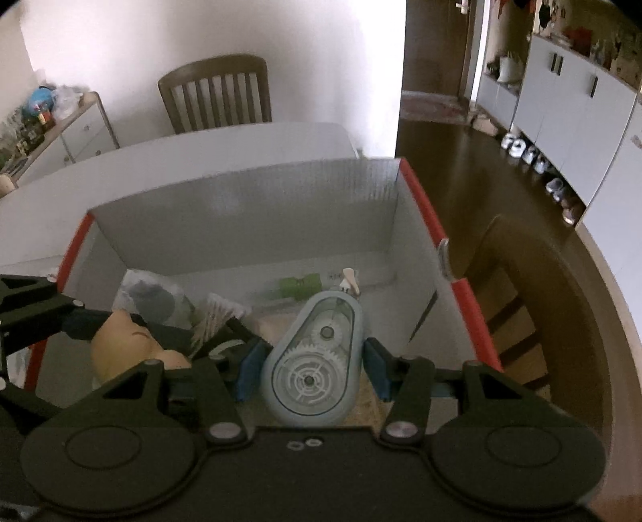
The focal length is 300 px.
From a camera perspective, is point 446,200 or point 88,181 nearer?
point 88,181

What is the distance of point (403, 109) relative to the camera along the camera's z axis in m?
2.102

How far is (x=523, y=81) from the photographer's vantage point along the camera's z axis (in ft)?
4.650

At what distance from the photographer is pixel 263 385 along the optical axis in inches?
4.91

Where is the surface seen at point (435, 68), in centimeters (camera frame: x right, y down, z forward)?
(110.4, -189.3, 209.5)

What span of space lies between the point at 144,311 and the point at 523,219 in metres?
1.788

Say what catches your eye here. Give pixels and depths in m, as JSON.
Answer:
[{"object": "wooden chair", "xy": [217, 96], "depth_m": 0.986}, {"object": "pale blue correction tape dispenser", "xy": [315, 366], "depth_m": 0.133}, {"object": "box", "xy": [249, 201], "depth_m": 0.231}]

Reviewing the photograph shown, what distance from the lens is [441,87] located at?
225.8 centimetres

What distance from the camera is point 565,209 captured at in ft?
4.361

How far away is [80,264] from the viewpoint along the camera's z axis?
7.44 inches

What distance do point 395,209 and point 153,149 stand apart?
0.473 m

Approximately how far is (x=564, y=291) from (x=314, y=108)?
112.3cm

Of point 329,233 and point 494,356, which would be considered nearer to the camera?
point 494,356

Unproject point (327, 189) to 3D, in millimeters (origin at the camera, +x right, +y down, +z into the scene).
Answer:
(9, -68, 229)

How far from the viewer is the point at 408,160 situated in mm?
1693

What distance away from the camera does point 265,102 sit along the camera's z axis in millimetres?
946

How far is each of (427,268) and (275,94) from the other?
1115 millimetres

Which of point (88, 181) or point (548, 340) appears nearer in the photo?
point (548, 340)
